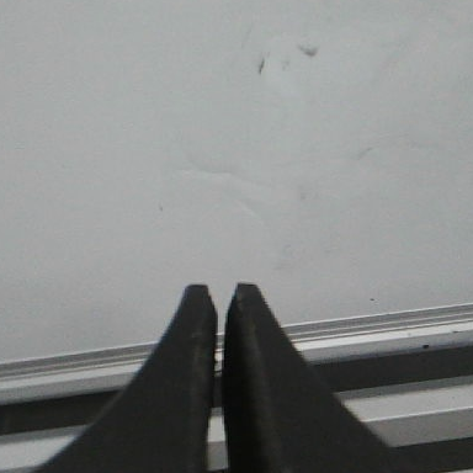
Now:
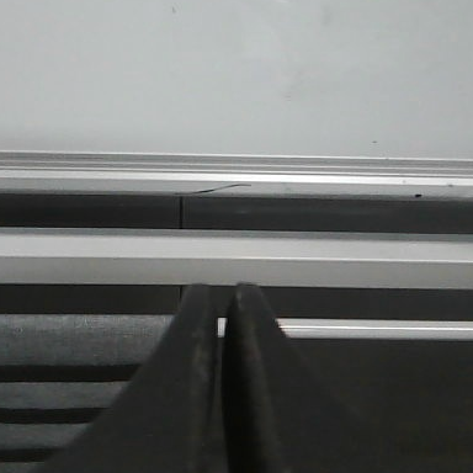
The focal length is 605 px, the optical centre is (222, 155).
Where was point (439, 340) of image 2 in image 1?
out of view
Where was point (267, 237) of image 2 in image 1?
hidden
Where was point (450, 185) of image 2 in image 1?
[454, 331]
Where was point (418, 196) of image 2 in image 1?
[425, 347]
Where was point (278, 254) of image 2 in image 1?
hidden
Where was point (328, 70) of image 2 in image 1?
[313, 241]
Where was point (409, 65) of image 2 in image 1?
[387, 226]
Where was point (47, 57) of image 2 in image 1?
[50, 268]
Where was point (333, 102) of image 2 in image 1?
[324, 269]
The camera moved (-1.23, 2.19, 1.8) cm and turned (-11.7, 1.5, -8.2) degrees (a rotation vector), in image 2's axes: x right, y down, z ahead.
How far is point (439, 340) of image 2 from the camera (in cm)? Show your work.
In image 1: out of view, so can't triangulate
Depth by eye ≈ 34.5 cm
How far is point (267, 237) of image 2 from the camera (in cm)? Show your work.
In image 1: hidden, so can't triangulate
Depth by eye ≈ 29.8 cm
